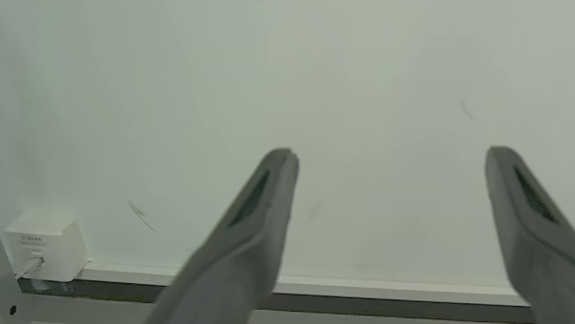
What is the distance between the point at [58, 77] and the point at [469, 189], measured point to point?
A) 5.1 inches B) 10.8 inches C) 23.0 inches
C
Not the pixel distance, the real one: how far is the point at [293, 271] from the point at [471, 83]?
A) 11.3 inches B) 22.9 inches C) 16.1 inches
C
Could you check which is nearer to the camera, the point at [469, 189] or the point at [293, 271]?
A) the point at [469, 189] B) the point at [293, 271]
A
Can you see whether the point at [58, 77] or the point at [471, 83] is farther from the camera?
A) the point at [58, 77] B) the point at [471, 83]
A
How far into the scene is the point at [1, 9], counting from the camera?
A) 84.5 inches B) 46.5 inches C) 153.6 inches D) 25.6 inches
D
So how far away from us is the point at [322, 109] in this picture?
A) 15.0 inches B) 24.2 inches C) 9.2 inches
B
